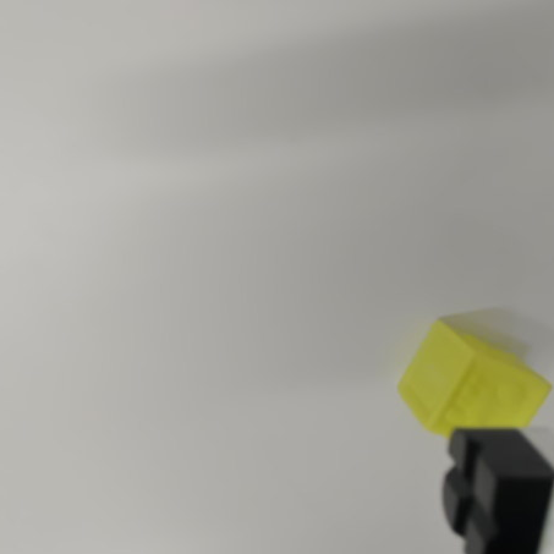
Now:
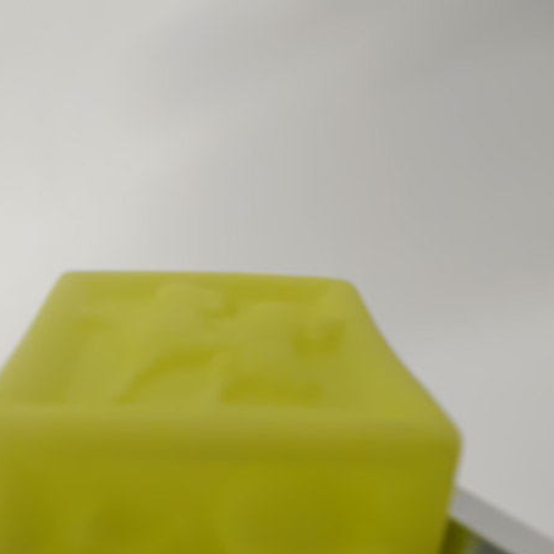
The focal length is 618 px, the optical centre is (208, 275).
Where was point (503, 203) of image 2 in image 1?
out of view
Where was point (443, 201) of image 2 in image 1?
out of view
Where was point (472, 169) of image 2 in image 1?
out of view
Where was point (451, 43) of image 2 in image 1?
out of view
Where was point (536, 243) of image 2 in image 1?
out of view
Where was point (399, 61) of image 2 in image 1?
out of view
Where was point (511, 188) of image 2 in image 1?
out of view
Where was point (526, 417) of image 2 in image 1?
out of view
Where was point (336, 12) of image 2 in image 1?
out of view
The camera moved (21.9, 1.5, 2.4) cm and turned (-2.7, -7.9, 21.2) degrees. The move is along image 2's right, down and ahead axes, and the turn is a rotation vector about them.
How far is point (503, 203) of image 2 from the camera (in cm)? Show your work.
In image 1: out of view, so can't triangulate
Depth by eye ≈ 36.1 cm
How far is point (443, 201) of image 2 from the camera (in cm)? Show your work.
In image 1: out of view, so can't triangulate
Depth by eye ≈ 36.0 cm
